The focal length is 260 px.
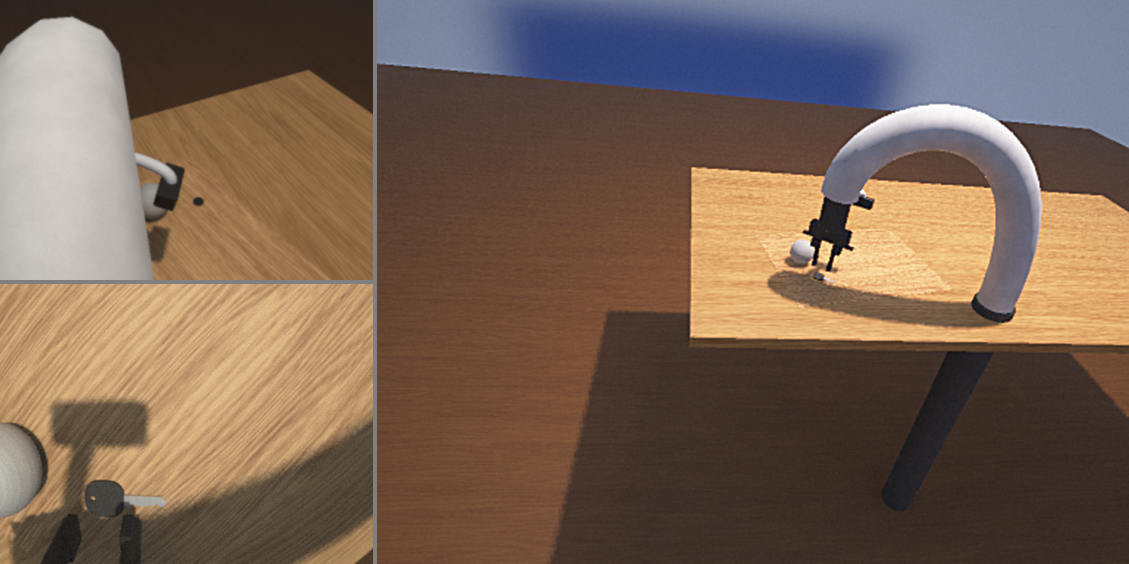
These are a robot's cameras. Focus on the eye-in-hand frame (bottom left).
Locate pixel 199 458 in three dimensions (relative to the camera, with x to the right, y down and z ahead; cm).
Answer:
(0.8, 2.2, 16.6)

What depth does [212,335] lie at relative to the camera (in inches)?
6.03

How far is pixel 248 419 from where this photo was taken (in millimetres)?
165

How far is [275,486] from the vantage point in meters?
0.18

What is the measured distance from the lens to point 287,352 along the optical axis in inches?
6.31

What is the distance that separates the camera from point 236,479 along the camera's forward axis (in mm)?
172

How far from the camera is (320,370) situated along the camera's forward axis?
16.5cm

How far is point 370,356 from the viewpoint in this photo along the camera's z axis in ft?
0.55

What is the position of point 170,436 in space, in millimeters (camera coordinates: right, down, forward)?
(-10, 8, 161)

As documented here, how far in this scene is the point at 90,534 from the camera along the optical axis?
16.7 cm

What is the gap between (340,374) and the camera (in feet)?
0.55
